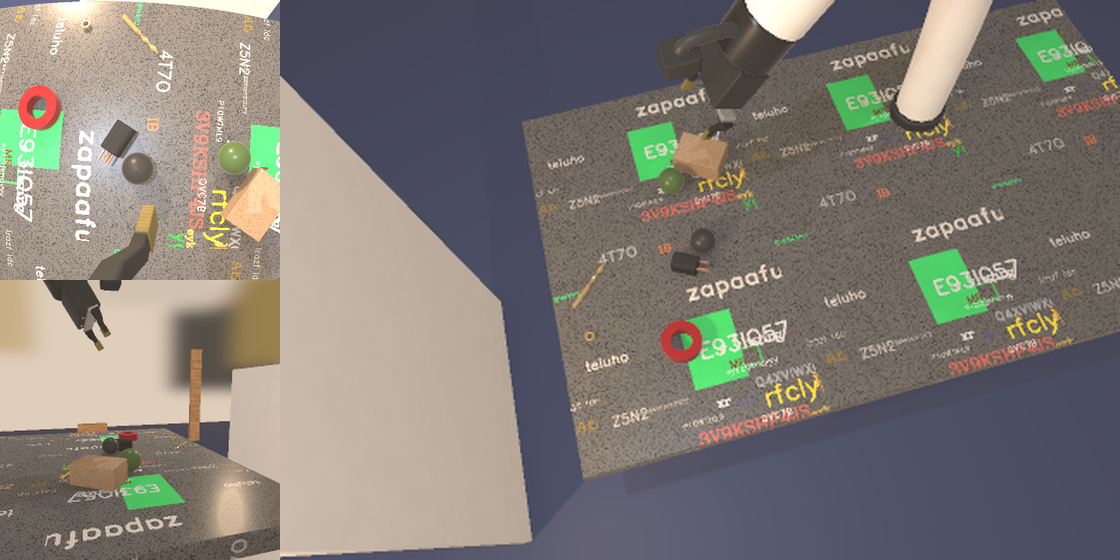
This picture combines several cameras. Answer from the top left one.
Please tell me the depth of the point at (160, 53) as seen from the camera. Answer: I'd estimate 36.7 centimeters.
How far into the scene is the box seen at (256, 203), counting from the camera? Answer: Depth: 30.3 centimeters.
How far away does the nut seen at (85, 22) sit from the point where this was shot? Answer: Approximately 37.8 centimeters.
